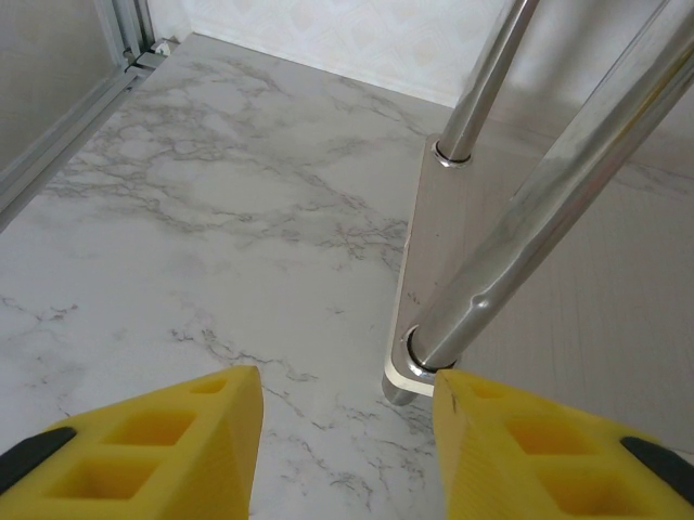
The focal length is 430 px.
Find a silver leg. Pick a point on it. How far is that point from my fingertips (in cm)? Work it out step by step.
Where the fingertips would meet: pixel (349, 390), depth ~ 9.5 cm
Silver leg: pixel (466, 121), depth ~ 28.0 cm
Forward = object depth - fingertip depth = 28.0 - 9.5 = 18.5 cm
Right of the fingertips ~ 7.9 cm
Down from the fingertips ~ -12.0 cm
Total distance = sqrt(forward**2 + right**2 + down**2) = sqrt(18.5**2 + 7.9**2 + (-12.0)**2) = 23.4 cm
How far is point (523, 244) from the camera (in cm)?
13.3
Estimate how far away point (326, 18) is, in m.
0.418
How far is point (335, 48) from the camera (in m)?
0.439
